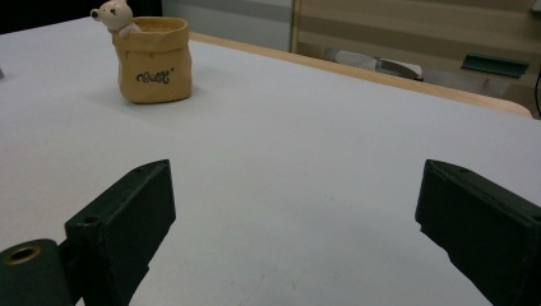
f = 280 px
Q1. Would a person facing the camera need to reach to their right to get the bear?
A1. yes

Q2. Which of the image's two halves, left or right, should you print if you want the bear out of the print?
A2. right

